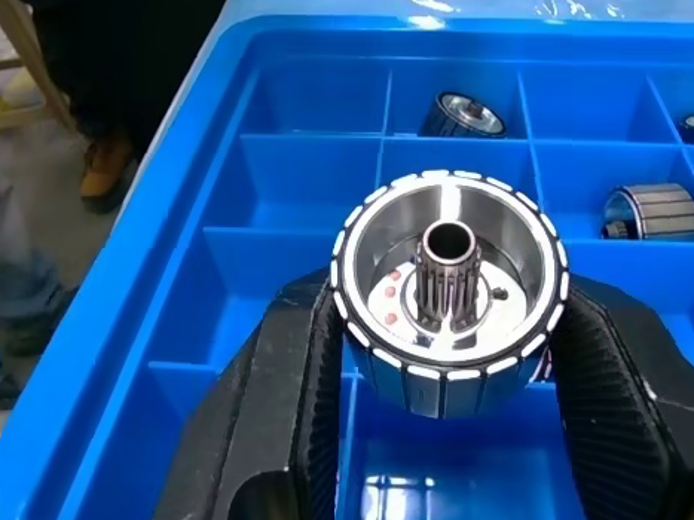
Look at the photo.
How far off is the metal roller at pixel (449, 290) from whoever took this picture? Maybe 8.0 cm.
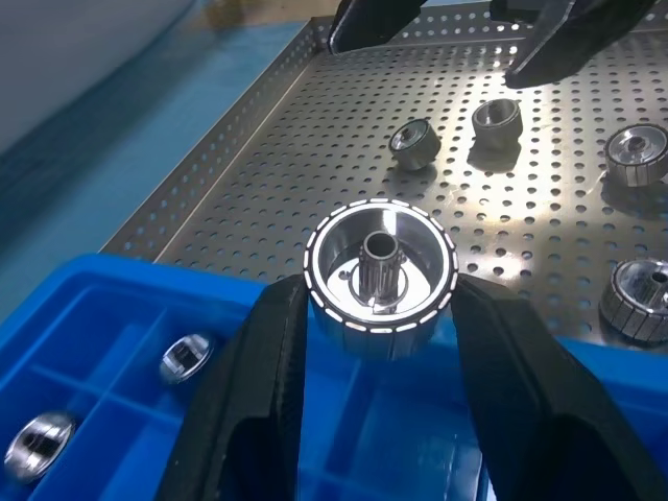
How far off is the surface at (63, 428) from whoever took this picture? Maybe 20.0 cm.
